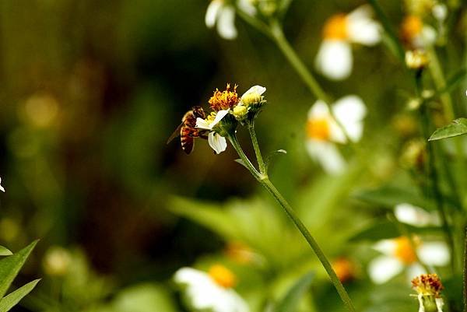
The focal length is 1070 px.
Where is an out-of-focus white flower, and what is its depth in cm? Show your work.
Pixel: (405, 258)
Edges: (368, 266), (448, 250)
Size in pixels = sqrt((448 - 368)**2 + (266 - 250)**2) = 82 px
Actual size ~ 3.1 cm
Depth = focal length * actual size / size in pixels = 1070 * 3.1 / 82 = 40.5 cm
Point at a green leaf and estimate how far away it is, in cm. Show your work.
Pixel: (392, 197)
Edges: (355, 194), (432, 205)
Size in pixels = sqrt((432 - 355)**2 + (205 - 194)**2) = 78 px
Actual size ~ 2.5 cm
Depth = focal length * actual size / size in pixels = 1070 * 2.5 / 78 = 34.3 cm
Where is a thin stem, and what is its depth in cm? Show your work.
Pixel: (257, 148)
Edges: (249, 123), (264, 173)
Size in pixels = sqrt((264 - 249)**2 + (173 - 123)**2) = 52 px
Actual size ~ 1.3 cm
Depth = focal length * actual size / size in pixels = 1070 * 1.3 / 52 = 26.8 cm
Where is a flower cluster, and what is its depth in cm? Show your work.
Pixel: (229, 113)
Edges: (208, 135), (260, 85)
Size in pixels = sqrt((260 - 208)**2 + (135 - 85)**2) = 72 px
Actual size ~ 1.9 cm
Depth = focal length * actual size / size in pixels = 1070 * 1.9 / 72 = 28.2 cm
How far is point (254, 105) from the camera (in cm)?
27.6
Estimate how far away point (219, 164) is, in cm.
60.2
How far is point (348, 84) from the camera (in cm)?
59.6
